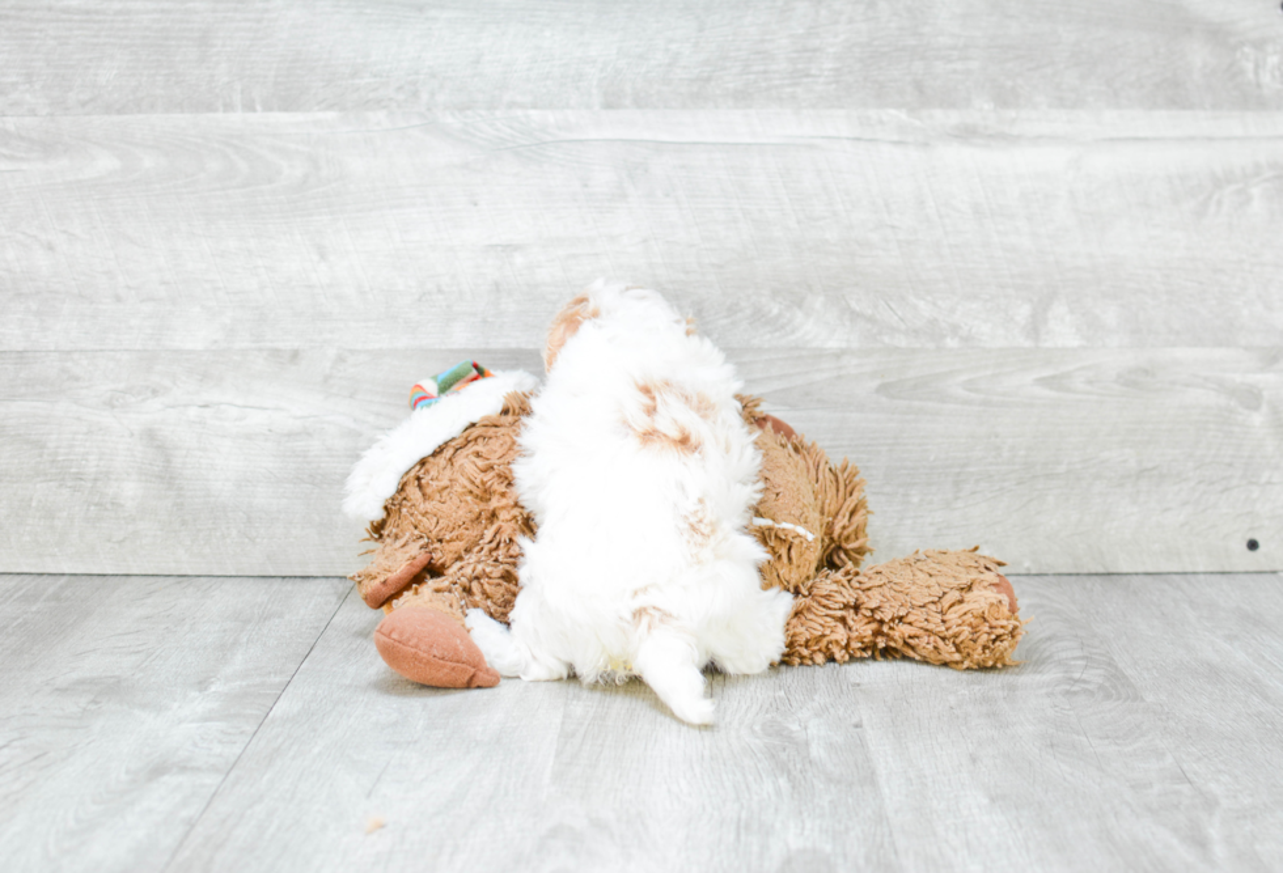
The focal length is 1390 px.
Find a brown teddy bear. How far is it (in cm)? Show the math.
Position in the image: (791, 522)
Opposite edges: (346, 507), (1011, 596)
Apparent span = √((1011 - 346)² + (596 - 507)²) = 671 px
Actual span ≈ 38.2 cm
Distance = focal length × actual span / apparent span = 1390 × 38.2 / 671 = 79.1 cm
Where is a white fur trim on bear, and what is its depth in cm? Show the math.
Position in the image: (424, 439)
Opposite edges: (343, 501), (524, 371)
Apparent span = √((524 - 343)² + (501 - 371)²) = 223 px
Actual span ≈ 13.0 cm
Distance = focal length × actual span / apparent span = 1390 × 13.0 / 223 = 81.0 cm
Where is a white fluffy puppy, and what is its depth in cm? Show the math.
Position in the image: (636, 509)
Opposite edges: (621, 285), (680, 717)
Apparent span = √((680 - 621)² + (717 - 285)²) = 436 px
Actual span ≈ 23.2 cm
Distance = focal length × actual span / apparent span = 1390 × 23.2 / 436 = 74.0 cm
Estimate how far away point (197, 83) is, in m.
0.877
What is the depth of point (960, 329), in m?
0.900
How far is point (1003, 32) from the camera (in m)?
0.876
